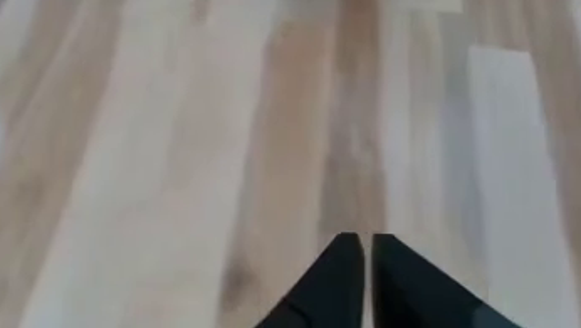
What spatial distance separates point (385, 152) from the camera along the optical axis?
1.015 feet

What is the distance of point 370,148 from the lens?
311mm

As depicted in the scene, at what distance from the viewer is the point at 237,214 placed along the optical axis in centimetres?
28.6

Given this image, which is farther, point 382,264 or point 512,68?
point 512,68

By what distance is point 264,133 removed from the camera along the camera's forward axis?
31.5 cm

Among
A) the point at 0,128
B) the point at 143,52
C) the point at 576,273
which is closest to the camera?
the point at 576,273

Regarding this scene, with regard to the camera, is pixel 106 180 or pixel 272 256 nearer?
pixel 272 256

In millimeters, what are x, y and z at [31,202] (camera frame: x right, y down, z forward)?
(-134, 20, 287)

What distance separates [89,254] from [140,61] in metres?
0.130

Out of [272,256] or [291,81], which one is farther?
[291,81]

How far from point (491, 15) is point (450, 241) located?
0.183 m

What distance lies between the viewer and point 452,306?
7.1 cm

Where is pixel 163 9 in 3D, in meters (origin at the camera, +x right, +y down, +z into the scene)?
(-0.085, -0.104, 0.370)

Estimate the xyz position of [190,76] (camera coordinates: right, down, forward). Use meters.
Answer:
(-0.061, -0.054, 0.337)

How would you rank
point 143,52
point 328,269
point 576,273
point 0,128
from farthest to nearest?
point 143,52
point 0,128
point 576,273
point 328,269

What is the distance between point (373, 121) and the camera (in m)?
0.322

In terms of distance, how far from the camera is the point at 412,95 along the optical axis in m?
0.334

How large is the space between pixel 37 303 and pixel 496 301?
21.8 centimetres

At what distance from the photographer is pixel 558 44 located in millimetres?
362

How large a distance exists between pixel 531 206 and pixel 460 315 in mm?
248

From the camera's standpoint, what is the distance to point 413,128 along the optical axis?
0.319 meters

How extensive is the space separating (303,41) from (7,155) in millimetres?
187

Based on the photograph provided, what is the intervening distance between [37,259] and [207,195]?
8.7 centimetres
